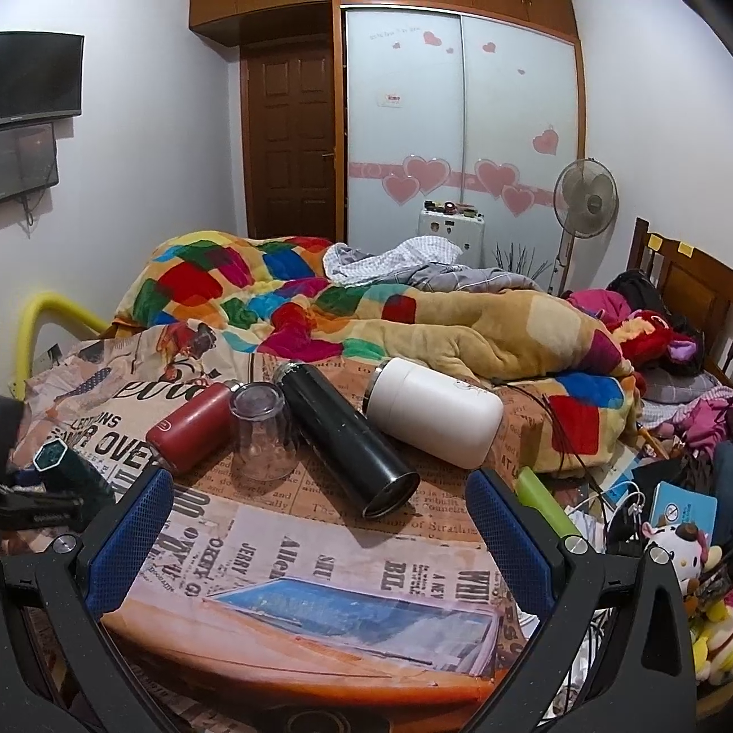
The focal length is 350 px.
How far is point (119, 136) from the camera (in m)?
1.281
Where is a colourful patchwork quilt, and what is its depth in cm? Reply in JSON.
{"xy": [269, 296], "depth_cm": 93.9}
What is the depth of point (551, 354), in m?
0.577
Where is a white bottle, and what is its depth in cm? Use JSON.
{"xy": [450, 418], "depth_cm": 31.1}
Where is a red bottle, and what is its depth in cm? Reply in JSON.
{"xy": [193, 431], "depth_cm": 33.9}
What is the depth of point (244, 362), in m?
0.660
